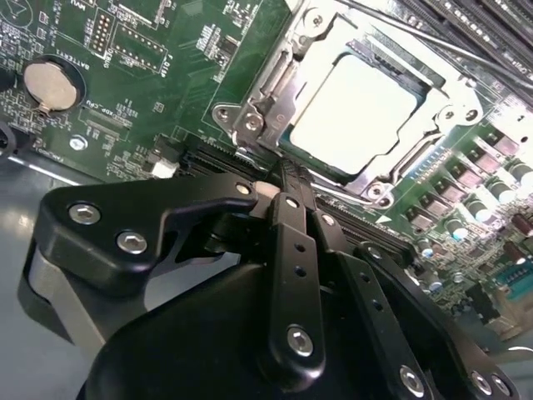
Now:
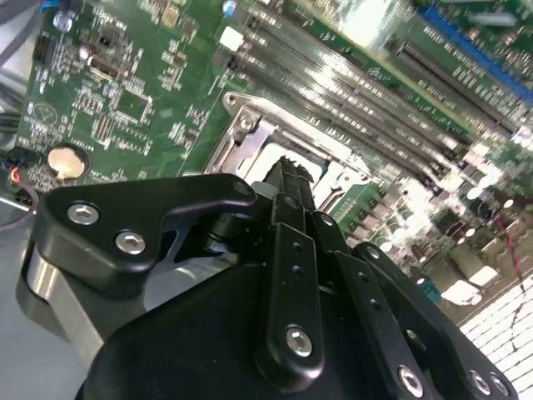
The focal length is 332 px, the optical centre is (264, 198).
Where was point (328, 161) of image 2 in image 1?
[427, 87]
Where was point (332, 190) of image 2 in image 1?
[425, 133]
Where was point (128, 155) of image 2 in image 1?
[139, 76]
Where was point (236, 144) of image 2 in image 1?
[296, 59]
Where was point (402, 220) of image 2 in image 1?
[511, 178]
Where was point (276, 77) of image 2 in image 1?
out of view
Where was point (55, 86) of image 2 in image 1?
out of view
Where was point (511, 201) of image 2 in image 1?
out of view
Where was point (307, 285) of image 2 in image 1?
on the gripper
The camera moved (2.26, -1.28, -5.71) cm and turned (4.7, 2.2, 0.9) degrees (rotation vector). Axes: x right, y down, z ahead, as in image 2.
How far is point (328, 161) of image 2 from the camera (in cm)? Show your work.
In image 1: (427, 87)
Lens distortion: small
With the camera's turn undone = (427, 87) rotated by (-4.7, -2.2, -0.9) degrees = (406, 116)
Disparity in x = 406 − 328 = 78 px
Pixels from centre = 406 − 264 = 142 px
Depth = (focal length × move right − pixels from centre × move ahead) / disparity = (332 × 2.26 − 142 × (-5.71)) / 78 = (750.32 − (-810.82)) / 78 = 1561.14 / 78 = 20.0 cm
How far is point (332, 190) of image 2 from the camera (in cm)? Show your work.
In image 1: (425, 133)
Lens distortion: small
With the camera's turn undone = (425, 133) rotated by (-4.7, -2.2, -0.9) degrees = (407, 159)
Disparity in x = 407 − 332 = 75 px
Pixels from centre = 407 − 264 = 143 px
Depth = (focal length × move right − pixels from centre × move ahead) / disparity = (332 × 2.26 − 143 × (-5.71)) / 75 = (750.32 − (-816.53)) / 75 = 1566.85 / 75 = 20.9 cm
